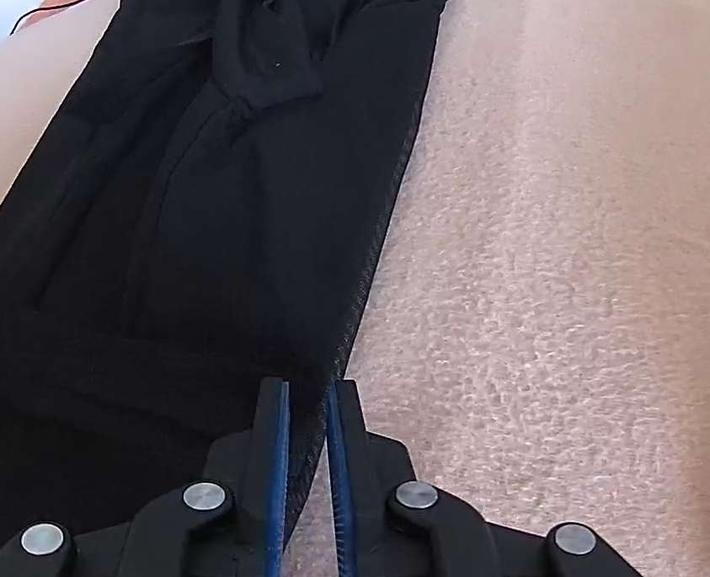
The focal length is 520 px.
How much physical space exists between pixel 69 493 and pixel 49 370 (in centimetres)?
4.6

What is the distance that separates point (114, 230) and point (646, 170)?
199mm

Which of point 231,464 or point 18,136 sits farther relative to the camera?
point 18,136

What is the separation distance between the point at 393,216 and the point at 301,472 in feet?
0.285

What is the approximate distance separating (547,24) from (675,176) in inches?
3.75

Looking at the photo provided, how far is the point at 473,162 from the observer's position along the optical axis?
0.171 metres

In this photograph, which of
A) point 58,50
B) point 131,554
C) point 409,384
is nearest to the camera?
point 131,554

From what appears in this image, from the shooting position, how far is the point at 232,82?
7.70 inches

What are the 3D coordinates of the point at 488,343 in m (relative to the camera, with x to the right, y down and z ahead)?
(0.037, 0.015, 0.139)

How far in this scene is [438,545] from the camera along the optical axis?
0.067 metres

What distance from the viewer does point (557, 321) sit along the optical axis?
137mm

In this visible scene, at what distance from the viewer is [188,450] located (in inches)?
5.47

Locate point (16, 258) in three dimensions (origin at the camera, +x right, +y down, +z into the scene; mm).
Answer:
(-153, -13, 199)

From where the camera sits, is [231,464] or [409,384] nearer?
[231,464]

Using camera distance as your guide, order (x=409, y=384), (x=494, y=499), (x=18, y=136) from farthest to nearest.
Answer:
1. (x=18, y=136)
2. (x=409, y=384)
3. (x=494, y=499)

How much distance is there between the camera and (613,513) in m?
0.107

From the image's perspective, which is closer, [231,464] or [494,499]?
[231,464]

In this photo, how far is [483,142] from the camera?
0.174 meters

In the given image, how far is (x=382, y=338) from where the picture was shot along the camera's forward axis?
150 mm

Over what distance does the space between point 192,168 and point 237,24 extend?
8.7 centimetres

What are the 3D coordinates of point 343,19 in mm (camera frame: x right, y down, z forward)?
(-3, -123, 216)

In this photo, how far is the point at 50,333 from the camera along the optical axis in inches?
6.64

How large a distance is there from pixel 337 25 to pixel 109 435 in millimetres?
193
